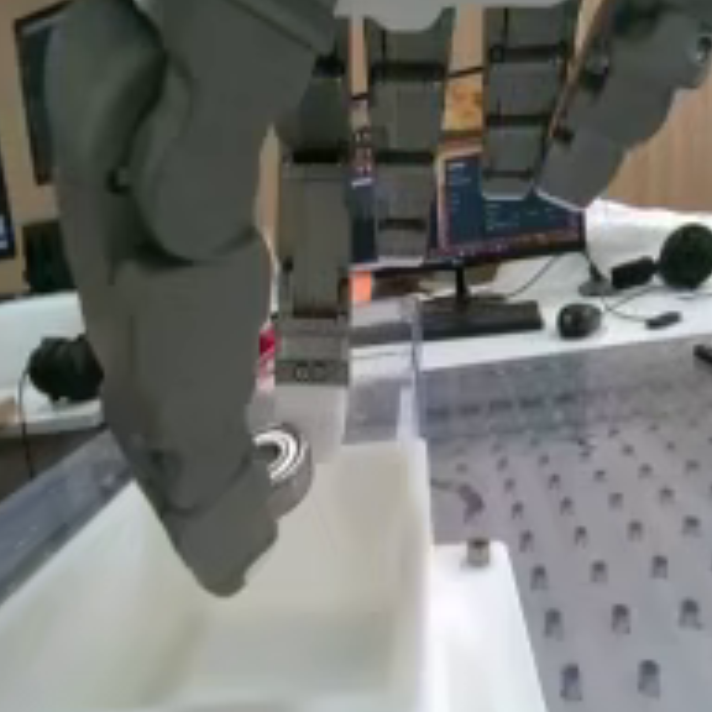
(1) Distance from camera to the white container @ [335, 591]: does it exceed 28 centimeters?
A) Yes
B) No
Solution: B) No
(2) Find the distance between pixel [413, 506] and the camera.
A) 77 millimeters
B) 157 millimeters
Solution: B) 157 millimeters
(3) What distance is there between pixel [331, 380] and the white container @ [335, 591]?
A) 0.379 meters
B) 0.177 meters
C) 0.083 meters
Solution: C) 0.083 meters
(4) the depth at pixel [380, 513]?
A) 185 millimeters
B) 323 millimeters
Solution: A) 185 millimeters
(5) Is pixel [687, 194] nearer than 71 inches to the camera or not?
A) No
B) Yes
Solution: A) No
